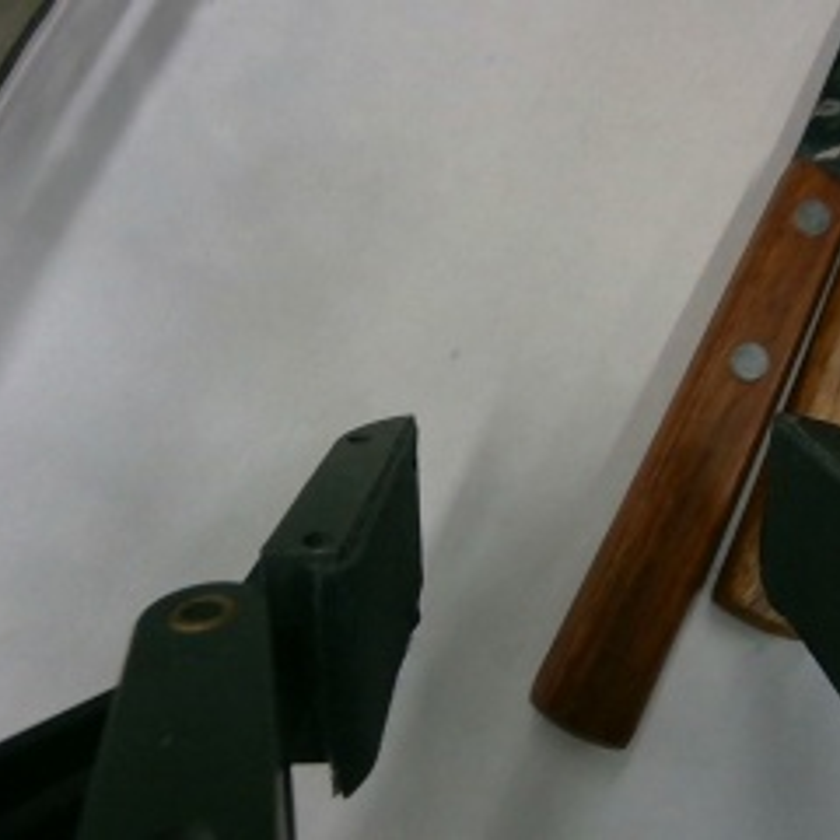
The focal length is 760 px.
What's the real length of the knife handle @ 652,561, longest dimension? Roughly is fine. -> That's around 0.10 metres.
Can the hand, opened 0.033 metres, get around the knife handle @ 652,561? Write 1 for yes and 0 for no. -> 1
